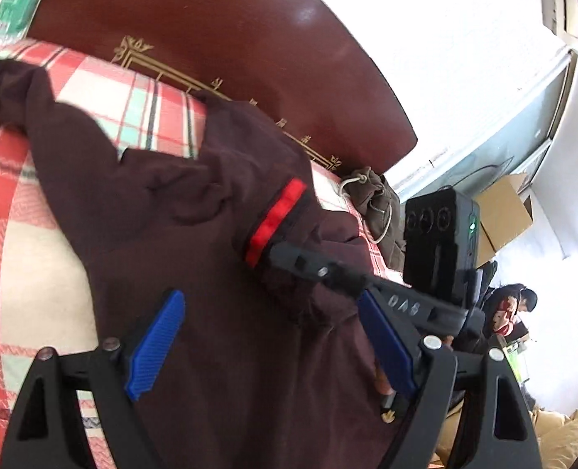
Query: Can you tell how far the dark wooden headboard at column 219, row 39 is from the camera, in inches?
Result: 10.8
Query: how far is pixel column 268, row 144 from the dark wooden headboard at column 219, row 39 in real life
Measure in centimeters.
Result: 18.0
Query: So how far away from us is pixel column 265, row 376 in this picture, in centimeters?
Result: 16.6
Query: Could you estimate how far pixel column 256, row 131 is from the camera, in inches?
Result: 12.8
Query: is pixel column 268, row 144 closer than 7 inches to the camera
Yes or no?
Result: No
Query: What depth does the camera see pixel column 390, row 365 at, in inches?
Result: 2.9
